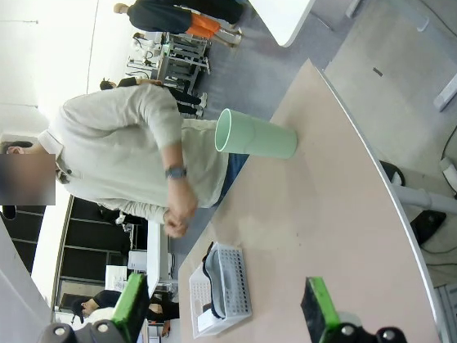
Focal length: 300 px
(1) The pale green cup, length end to end?
A) 0.040 metres
B) 0.083 metres
C) 0.172 metres
D) 0.020 metres
Solution: C)
(2) How wide is the pale green cup where the fingers would close on it?
A) 0.072 metres
B) 0.036 metres
Solution: A)
(3) Which is farther away in this picture, the pale green cup or the white lattice basket?
A) the white lattice basket
B) the pale green cup
Solution: A)
